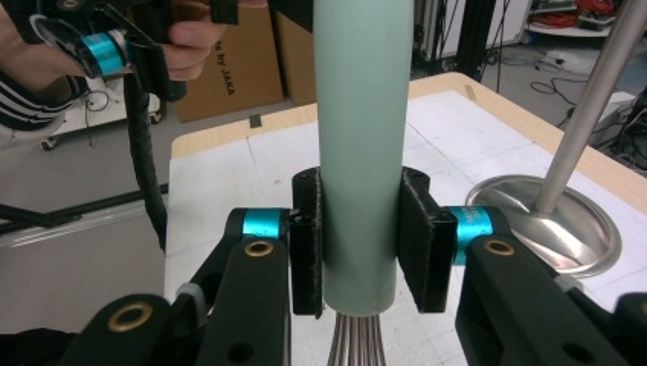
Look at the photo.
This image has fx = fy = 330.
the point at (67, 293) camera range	114 centimetres
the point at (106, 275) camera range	118 centimetres
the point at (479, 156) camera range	46 centimetres
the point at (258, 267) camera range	6 centimetres
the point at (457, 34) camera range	152 centimetres
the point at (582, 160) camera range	44 centimetres
